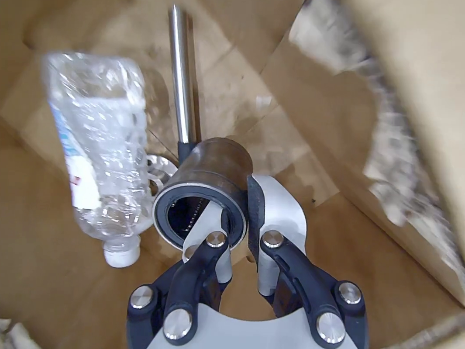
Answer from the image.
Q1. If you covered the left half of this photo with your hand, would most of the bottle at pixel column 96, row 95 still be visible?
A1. no

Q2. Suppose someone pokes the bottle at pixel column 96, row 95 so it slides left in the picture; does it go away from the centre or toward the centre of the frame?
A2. away from the centre

